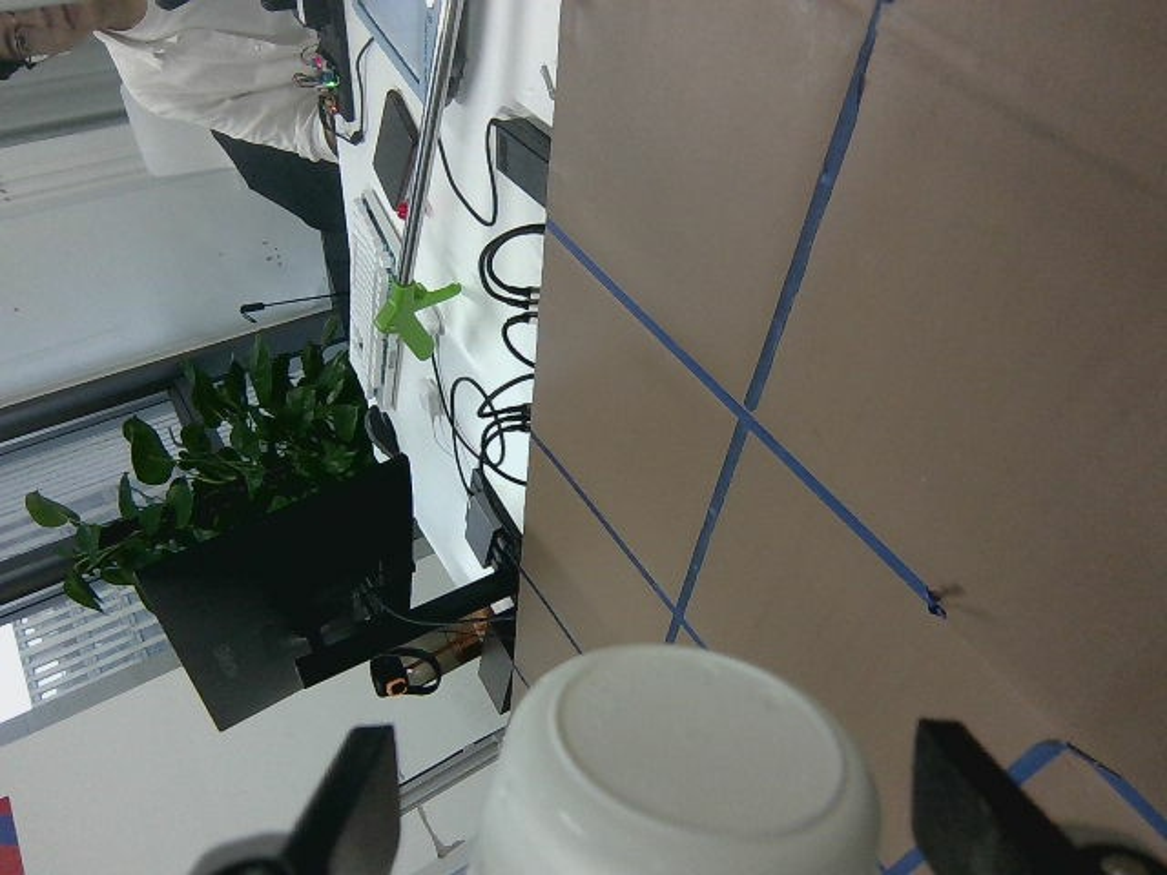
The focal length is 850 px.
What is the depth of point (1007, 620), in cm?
41.9
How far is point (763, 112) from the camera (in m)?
0.433
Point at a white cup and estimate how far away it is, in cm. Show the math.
Pixel: (653, 757)
Edge pixels: (500, 760), (859, 760)
Size in pixels = 859 - 500 = 359 px
Actual size ≈ 5.5 cm
Depth = focal length * actual size / size in pixels = 850 * 5.5 / 359 = 13.0 cm
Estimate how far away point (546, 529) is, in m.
0.897
